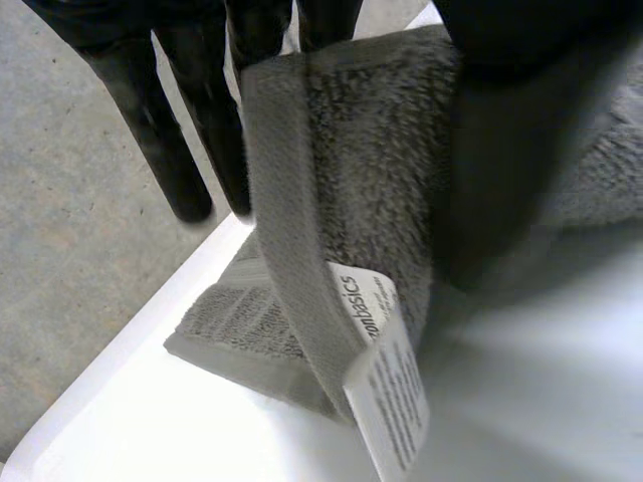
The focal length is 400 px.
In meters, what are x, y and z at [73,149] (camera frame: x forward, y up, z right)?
(0.548, 0.134, -0.349)

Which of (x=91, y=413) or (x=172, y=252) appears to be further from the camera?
(x=172, y=252)

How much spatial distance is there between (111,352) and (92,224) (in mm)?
184

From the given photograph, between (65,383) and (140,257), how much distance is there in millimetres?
200

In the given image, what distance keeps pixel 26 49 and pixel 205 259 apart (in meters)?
0.363

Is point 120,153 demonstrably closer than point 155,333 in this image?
No

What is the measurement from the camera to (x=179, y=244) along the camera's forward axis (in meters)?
0.625

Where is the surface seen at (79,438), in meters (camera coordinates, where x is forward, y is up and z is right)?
(0.399, -0.198, -0.248)

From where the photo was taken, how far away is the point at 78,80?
55.0cm

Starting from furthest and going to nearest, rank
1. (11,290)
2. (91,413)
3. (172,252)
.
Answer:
1. (172,252)
2. (11,290)
3. (91,413)

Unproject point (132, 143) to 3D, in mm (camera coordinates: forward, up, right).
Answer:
(587, 152, -285)

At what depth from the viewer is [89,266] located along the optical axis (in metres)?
0.562

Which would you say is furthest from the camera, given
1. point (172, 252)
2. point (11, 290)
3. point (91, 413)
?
point (172, 252)

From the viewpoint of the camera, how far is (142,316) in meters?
0.568

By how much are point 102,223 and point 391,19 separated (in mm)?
703

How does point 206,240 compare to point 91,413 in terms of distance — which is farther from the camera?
point 206,240

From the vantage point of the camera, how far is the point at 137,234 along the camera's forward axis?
1.946 ft

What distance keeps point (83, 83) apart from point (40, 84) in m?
0.051

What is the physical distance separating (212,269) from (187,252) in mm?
138

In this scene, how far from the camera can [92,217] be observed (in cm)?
56.2

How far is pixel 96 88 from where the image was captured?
0.561 m

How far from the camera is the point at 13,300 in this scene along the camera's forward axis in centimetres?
51.7

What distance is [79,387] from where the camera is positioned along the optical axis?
1.690 feet
